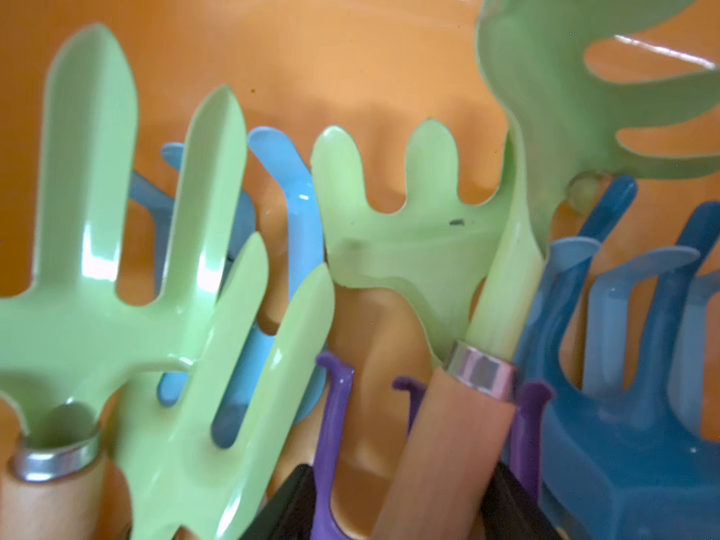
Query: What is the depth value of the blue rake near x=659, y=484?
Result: The camera is 9.7 centimeters from the blue rake near x=659, y=484.
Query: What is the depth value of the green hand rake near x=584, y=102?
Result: The camera is 9.0 centimeters from the green hand rake near x=584, y=102.
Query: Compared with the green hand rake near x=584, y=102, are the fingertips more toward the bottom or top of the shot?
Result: The fingertips are nearer the bottom of the shot than the green hand rake near x=584, y=102.
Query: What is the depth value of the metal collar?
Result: The camera is 7.3 centimeters from the metal collar.
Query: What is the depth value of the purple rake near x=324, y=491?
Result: The camera is 10.4 centimeters from the purple rake near x=324, y=491.
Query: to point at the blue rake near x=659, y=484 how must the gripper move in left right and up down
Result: 7.5 centimeters to the right and 0.2 centimeters down to line up with the blue rake near x=659, y=484.
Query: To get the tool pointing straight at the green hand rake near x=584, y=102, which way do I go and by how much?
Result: Jog 4.9 centimeters to the right and 9.1 centimeters up.
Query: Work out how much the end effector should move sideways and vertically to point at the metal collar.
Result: Move 1.7 centimeters to the right and 4.1 centimeters up to align with the metal collar.
